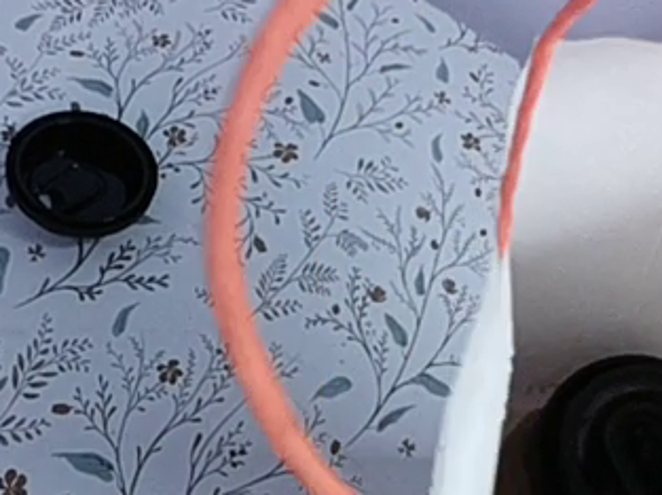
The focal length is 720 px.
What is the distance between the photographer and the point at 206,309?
402 mm

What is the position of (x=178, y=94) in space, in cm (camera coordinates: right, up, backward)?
(-10.3, 10.6, -48.0)

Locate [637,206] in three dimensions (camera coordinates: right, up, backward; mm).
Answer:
(91, 14, -202)

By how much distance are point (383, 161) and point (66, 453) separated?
29.8cm

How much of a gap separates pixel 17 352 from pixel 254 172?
0.192 m

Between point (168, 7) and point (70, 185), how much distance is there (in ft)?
0.612

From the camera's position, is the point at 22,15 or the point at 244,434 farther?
the point at 22,15

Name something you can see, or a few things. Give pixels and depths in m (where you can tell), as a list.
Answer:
- loose black lid (81, 172): 0.416 m
- takeout coffee (635, 457)

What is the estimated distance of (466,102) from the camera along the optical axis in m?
0.589

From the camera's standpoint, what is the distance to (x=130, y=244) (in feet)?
1.333

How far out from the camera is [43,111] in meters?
0.432

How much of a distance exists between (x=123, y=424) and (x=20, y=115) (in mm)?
211

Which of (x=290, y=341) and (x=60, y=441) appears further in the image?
(x=290, y=341)

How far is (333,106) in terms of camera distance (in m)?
0.527

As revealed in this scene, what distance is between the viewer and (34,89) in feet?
1.438

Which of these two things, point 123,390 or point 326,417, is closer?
point 123,390

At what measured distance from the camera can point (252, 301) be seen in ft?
1.368

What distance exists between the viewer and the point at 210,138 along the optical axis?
1.537ft
